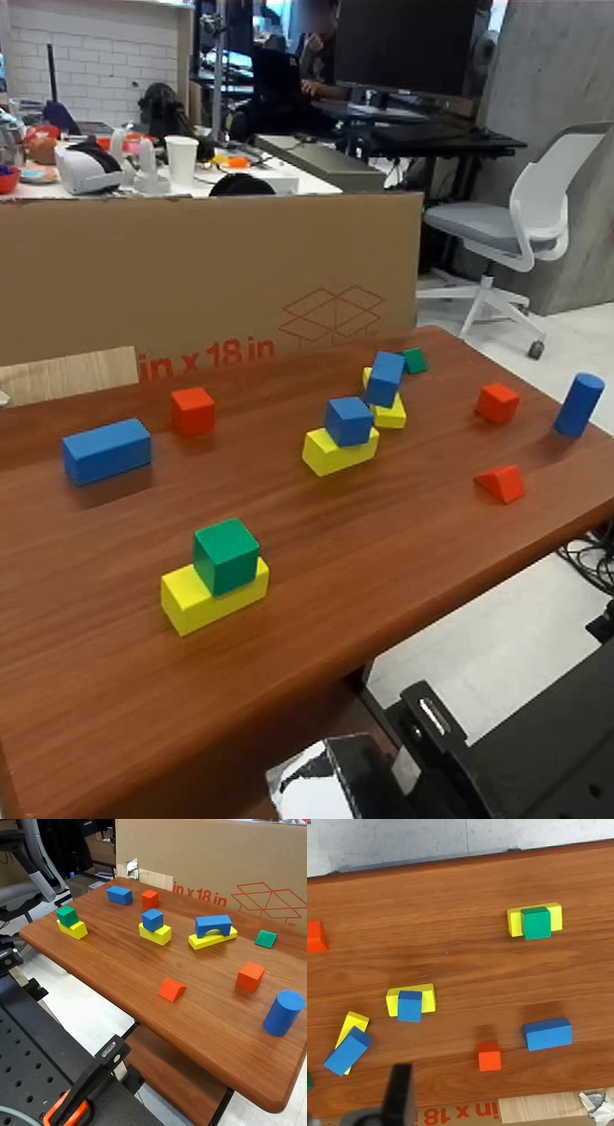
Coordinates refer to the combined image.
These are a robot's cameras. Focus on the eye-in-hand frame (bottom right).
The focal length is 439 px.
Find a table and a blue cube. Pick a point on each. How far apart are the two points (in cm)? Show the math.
Table: at (460, 944), depth ≈ 55.5 cm
Blue cube: at (409, 1007), depth ≈ 52.0 cm
Gap across the image ≈ 10.1 cm
Depth gap = 55.5 - 52.0 = 3.5 cm
Distance = √(gap across the image² + depth gap²) = √(10.1² + 3.5²) = 10.7 cm
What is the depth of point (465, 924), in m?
0.544
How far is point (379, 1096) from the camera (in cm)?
65.7
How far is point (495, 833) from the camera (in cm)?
112.3
